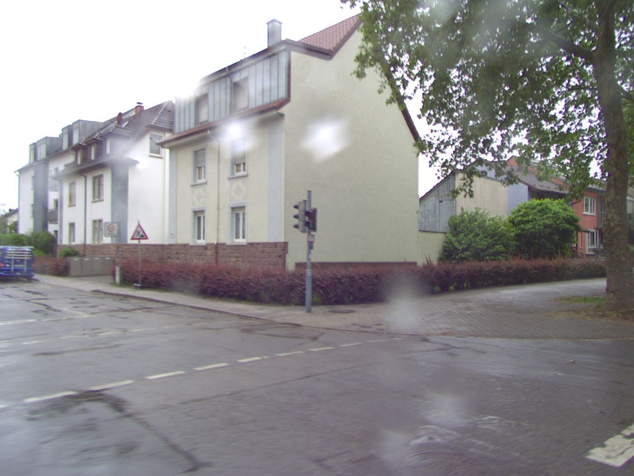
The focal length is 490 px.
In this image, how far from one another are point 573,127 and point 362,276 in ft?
34.6

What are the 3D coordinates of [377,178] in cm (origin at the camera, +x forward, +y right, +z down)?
(2480, 300, -284)

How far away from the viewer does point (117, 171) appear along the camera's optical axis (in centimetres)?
3195

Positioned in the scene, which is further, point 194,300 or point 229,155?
point 229,155

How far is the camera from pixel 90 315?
1248 cm

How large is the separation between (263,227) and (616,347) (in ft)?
49.4

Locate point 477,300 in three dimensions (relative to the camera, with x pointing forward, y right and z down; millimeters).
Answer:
(15329, 4934, 1843)

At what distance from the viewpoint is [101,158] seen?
33.6m

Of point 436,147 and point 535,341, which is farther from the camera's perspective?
point 436,147

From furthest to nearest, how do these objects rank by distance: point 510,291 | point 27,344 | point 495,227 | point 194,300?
point 495,227 > point 510,291 > point 194,300 > point 27,344

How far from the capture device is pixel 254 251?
21.6 meters

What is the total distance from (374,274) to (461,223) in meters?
16.7

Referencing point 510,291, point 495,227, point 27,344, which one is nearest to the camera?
point 27,344

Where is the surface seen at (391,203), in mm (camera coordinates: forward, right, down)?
(25645, 3834, -1704)

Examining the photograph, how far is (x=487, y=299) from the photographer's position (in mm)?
15626

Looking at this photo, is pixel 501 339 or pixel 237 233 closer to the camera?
pixel 501 339

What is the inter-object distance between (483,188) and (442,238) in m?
6.24

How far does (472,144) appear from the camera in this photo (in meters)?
15.9

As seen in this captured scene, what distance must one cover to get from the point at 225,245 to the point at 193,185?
417cm

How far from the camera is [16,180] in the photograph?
5206 centimetres

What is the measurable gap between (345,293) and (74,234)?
1152 inches

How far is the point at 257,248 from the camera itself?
847 inches

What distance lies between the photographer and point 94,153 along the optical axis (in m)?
35.7
